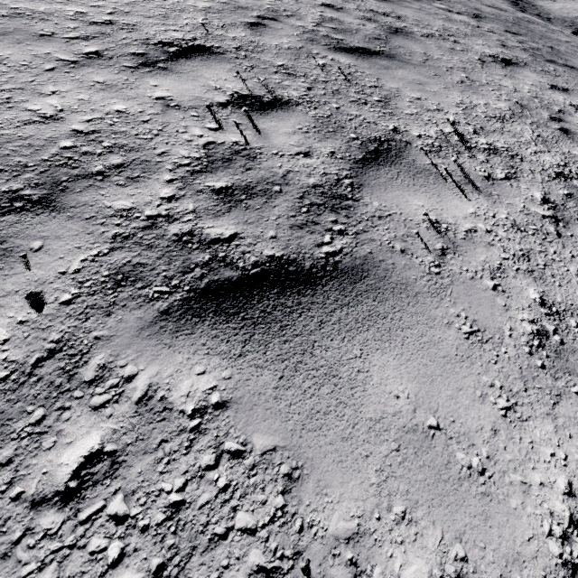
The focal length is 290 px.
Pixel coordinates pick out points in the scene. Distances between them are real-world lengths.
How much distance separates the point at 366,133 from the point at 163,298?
2330 millimetres

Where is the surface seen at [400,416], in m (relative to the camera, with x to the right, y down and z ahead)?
(0.46, 0.52, 1.19)

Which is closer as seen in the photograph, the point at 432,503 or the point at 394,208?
the point at 432,503

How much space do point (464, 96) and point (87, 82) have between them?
419cm

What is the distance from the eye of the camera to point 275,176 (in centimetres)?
199

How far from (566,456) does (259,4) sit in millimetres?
5867

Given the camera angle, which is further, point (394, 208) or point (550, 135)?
point (550, 135)

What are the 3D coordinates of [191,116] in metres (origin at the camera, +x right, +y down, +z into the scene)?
(-0.74, -1.30, 2.19)

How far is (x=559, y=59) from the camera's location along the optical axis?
6703mm

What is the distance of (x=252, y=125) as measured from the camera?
2.30m

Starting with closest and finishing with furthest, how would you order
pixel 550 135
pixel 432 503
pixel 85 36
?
pixel 432 503 → pixel 85 36 → pixel 550 135

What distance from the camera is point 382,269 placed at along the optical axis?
5.43 feet

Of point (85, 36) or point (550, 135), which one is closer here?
point (85, 36)

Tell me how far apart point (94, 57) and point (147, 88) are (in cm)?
69

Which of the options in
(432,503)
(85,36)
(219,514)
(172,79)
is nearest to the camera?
(219,514)

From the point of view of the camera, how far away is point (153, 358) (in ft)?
3.75

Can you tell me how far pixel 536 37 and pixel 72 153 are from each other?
12.2 meters

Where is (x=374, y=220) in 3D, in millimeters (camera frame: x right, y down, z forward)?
(561, -449, 1901)

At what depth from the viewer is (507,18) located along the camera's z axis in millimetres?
9078

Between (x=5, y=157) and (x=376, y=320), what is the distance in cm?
222

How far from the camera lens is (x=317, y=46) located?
3.63 m

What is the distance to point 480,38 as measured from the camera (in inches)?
237

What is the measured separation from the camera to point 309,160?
86.0 inches
